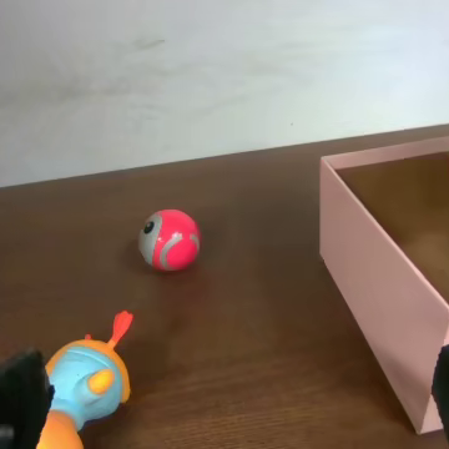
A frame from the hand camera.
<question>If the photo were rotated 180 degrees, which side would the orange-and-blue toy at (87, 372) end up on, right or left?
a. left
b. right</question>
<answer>b</answer>
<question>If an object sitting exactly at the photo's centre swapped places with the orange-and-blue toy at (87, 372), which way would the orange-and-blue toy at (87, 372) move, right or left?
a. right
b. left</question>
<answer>a</answer>
